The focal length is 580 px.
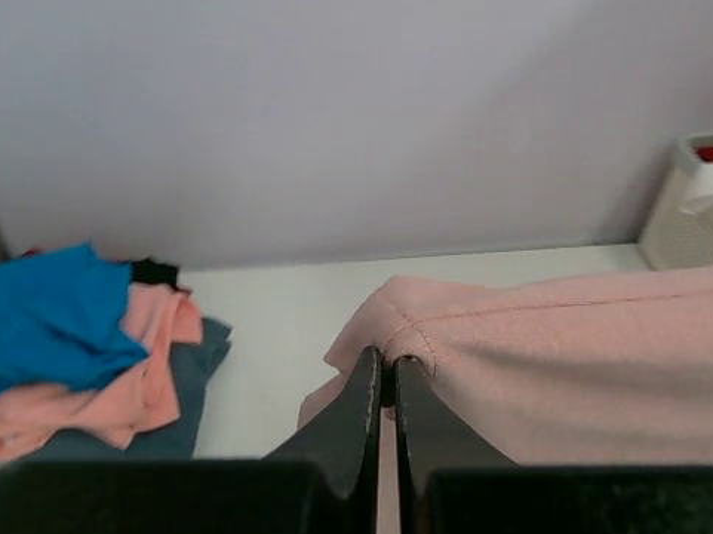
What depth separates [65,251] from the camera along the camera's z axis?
0.613 meters

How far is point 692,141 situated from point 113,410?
82.6 cm

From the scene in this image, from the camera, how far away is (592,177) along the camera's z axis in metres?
0.858

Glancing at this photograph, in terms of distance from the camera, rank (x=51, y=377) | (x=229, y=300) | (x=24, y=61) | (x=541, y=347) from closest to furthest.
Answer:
(x=541, y=347) < (x=51, y=377) < (x=24, y=61) < (x=229, y=300)

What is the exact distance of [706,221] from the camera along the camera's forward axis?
757 millimetres

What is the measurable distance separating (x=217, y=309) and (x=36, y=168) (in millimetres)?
267

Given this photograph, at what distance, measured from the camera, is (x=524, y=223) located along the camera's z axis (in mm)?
897

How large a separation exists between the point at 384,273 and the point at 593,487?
0.823 m

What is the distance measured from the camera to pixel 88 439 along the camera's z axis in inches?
22.35

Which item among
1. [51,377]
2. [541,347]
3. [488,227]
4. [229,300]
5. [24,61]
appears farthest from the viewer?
[488,227]

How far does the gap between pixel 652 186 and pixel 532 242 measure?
8.18 inches

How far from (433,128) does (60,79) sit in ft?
1.411

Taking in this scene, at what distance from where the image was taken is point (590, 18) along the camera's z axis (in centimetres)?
68.9

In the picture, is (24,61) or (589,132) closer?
(24,61)

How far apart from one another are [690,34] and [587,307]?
2.420 ft

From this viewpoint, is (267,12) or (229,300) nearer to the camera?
(267,12)

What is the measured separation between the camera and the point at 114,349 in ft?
1.797

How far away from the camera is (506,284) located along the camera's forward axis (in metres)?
0.855

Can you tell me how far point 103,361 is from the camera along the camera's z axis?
0.540m

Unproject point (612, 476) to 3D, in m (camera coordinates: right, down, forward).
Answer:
(0.016, 0.013, 0.033)

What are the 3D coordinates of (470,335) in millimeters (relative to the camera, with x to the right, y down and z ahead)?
(30, 18, 148)

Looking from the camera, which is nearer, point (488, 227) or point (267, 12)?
point (267, 12)

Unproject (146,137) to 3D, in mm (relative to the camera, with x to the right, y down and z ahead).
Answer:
(-244, -151, 697)
